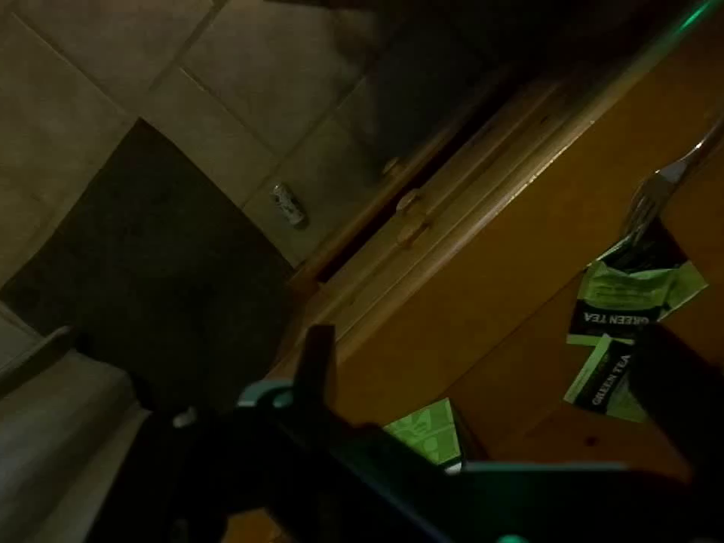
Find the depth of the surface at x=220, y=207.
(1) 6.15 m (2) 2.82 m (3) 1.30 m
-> (3)
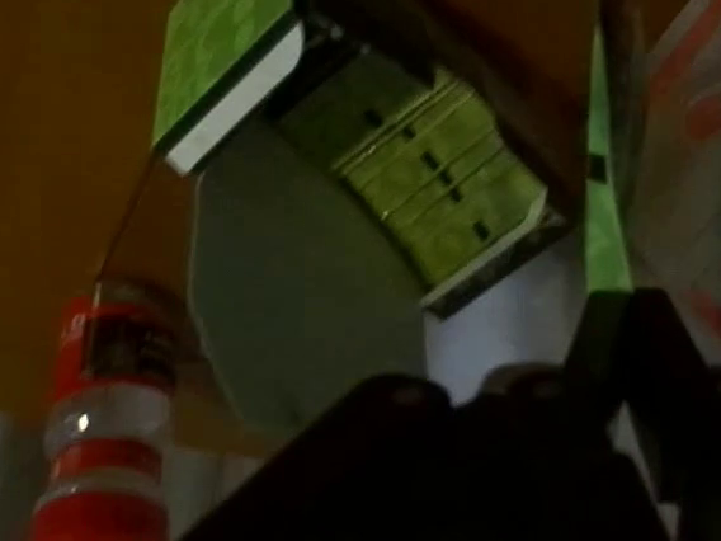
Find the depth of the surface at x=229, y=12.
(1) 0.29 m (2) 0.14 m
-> (1)
